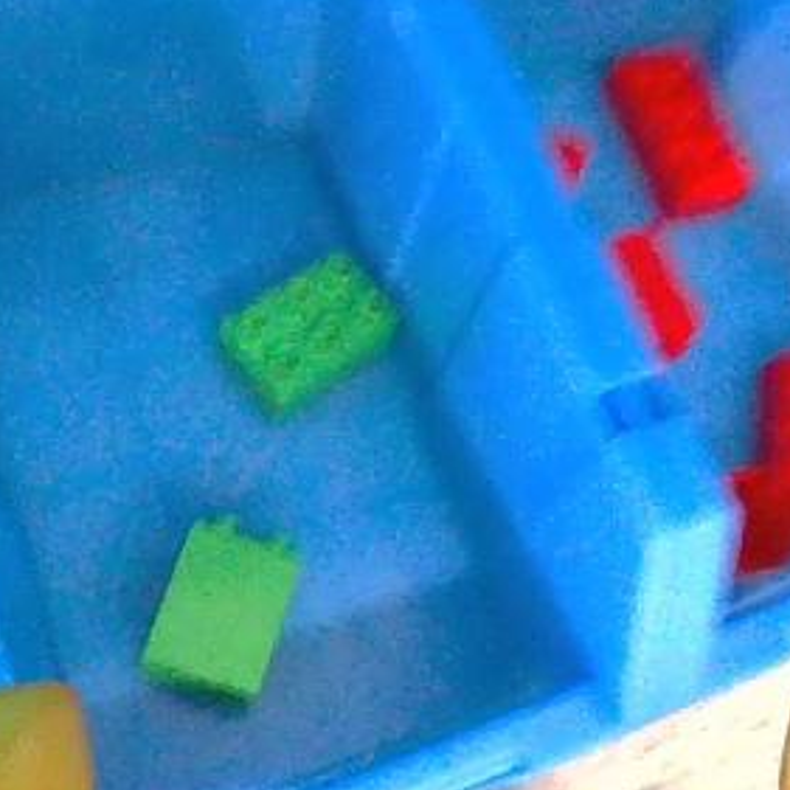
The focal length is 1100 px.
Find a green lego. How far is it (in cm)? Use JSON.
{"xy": [321, 321], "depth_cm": 34.0}
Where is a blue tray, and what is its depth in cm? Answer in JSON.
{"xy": [111, 111], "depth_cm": 33.8}
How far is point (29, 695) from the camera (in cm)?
8.5
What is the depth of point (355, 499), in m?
0.341
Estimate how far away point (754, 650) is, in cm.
29.2
